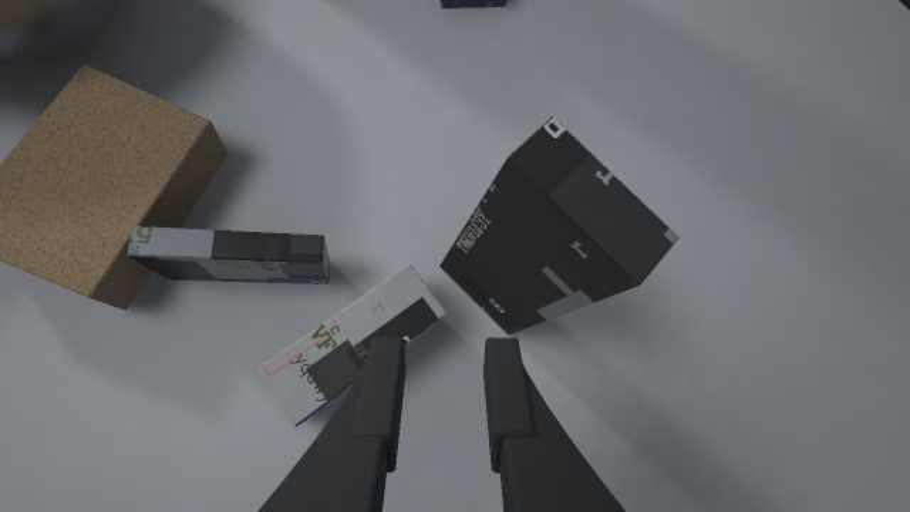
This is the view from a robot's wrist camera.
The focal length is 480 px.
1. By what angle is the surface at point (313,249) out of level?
Approximately 1°
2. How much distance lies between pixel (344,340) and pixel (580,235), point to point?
Approximately 13.0 cm
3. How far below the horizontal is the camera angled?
Approximately 71°
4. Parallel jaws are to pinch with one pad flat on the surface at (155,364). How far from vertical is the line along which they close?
Approximately 0°
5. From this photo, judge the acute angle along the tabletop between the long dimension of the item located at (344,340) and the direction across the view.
Approximately 38°
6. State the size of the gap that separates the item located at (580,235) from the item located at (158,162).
Approximately 14.7 cm
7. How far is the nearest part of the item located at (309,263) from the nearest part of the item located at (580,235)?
Approximately 6.7 cm
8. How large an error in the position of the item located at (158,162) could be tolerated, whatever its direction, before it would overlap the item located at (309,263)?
Approximately 0.4 cm
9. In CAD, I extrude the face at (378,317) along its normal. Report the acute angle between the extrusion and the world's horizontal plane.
Approximately 90°
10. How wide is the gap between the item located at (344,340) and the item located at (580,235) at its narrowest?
Approximately 2.4 cm
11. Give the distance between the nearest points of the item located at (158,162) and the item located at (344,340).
Approximately 8.5 cm
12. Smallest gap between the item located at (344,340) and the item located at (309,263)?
Approximately 2.4 cm
